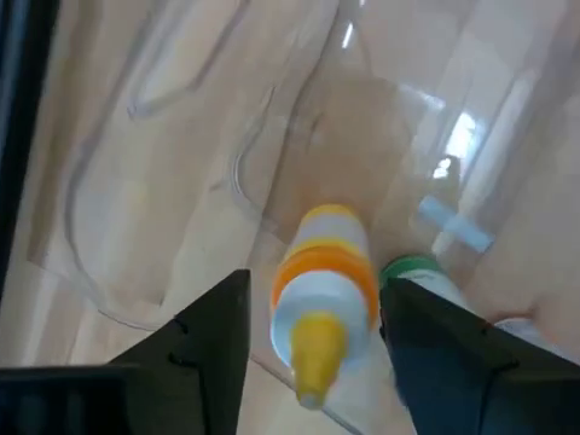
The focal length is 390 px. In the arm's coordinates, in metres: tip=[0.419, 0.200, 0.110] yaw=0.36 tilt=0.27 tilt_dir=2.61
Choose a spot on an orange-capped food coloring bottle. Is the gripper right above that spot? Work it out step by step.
Orange-capped food coloring bottle: at (320, 296)
Spot straight below the gripper: (321, 289)
Offset right in the picture ≈ 0.000 m
Offset up in the picture ≈ -0.001 m
Picture right, in the arm's axes = (cos(yaw), sin(yaw)) = (cos(0.36), sin(0.36)) = (0.936, 0.352)
Picture up, in the arm's axes = (-sin(yaw), cos(yaw)) = (-0.352, 0.936)
Move = offset right · picture right + offset up · picture up = 0.000 · (0.936, 0.352) + (-0.001) · (-0.352, 0.936) = (0.000, -0.001) m
New position = tip + move = (0.419, 0.200) + (0.000, -0.001) = (0.419, 0.199) m
Length of the move = √(0.000² + (-0.001)²) = 0.001 m
Lined up (within 0.02 m)? 0.001 < 0.02, so yes
